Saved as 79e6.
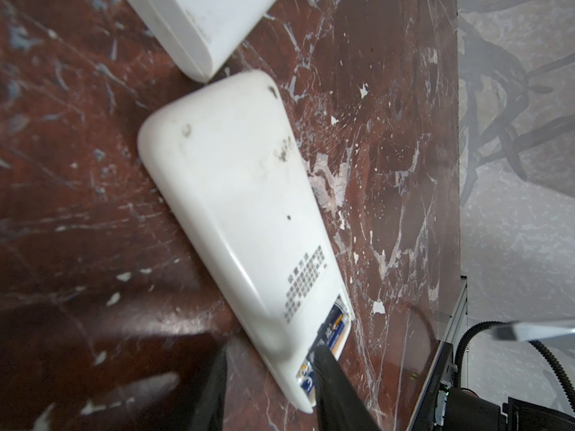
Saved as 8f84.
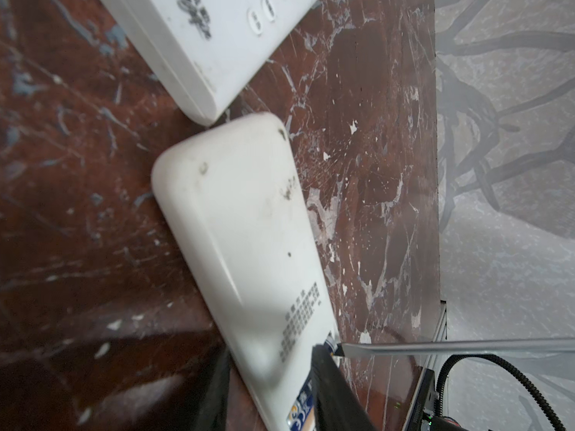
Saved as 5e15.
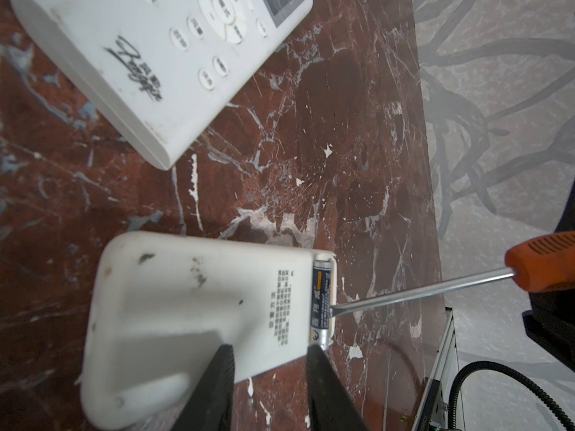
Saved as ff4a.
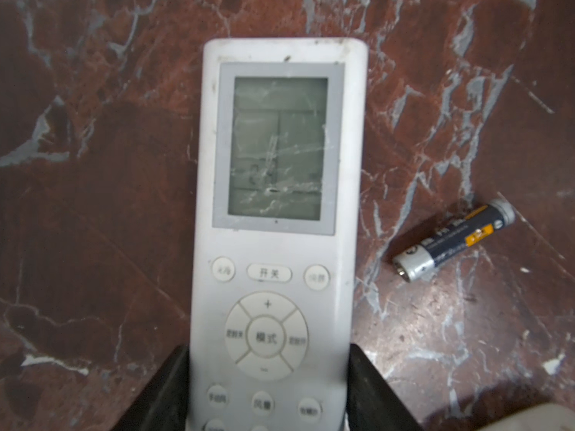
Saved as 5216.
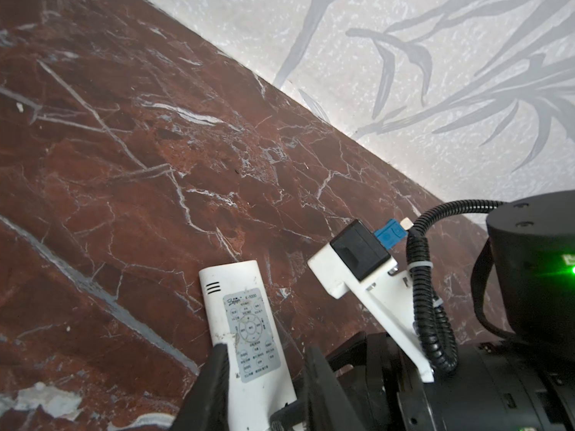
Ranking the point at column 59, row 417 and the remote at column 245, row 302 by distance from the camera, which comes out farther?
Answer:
The remote at column 245, row 302.
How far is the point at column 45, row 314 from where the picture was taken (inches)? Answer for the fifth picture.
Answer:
6 inches.
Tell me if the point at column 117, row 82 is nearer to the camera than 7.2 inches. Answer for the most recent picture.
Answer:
No.
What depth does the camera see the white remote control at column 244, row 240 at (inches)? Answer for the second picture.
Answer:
3 inches.
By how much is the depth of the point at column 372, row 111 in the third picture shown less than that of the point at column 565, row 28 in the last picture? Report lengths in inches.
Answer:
6 inches.
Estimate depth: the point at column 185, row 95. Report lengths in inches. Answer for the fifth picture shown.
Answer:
13 inches.
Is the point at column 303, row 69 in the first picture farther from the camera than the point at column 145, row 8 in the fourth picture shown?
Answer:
Yes.
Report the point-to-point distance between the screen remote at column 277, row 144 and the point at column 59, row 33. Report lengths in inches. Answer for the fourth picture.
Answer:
4 inches.
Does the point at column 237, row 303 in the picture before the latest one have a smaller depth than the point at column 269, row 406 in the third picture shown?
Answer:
Yes.
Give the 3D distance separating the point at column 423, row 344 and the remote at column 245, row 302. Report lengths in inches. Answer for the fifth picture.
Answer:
5 inches.
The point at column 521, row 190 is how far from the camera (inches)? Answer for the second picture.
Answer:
20 inches.
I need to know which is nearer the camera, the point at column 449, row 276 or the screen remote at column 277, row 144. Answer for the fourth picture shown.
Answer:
The screen remote at column 277, row 144.
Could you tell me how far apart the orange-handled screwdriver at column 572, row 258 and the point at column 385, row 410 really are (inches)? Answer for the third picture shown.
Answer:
9 inches.
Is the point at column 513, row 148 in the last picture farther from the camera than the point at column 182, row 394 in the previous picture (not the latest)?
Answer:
Yes.
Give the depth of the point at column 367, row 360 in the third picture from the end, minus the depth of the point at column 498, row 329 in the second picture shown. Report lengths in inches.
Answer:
-12 inches.
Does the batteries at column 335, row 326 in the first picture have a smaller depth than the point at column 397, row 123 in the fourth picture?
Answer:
No.
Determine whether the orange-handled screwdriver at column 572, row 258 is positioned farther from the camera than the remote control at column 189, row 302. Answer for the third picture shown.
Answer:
Yes.
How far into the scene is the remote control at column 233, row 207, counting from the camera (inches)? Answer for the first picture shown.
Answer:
3 inches.
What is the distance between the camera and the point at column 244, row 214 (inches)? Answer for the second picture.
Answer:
3 inches.
